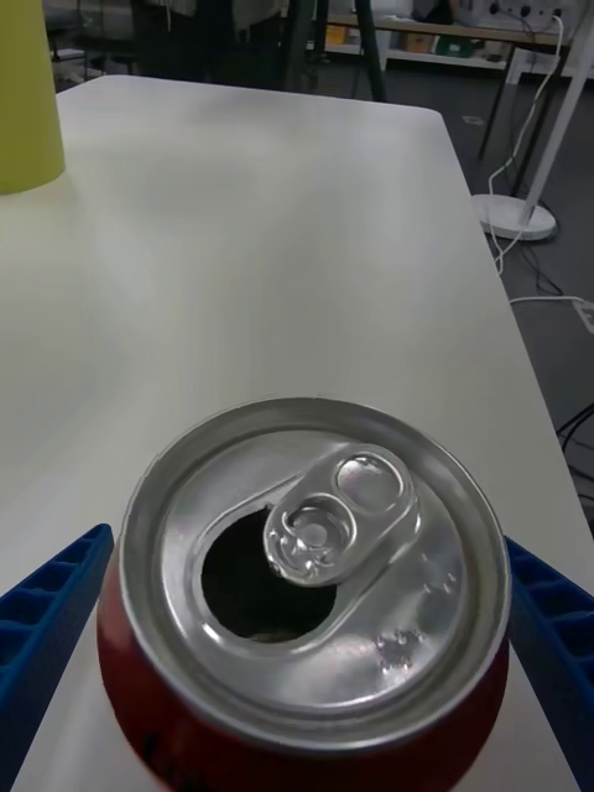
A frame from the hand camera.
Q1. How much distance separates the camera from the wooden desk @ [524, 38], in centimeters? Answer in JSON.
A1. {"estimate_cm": 233.5}

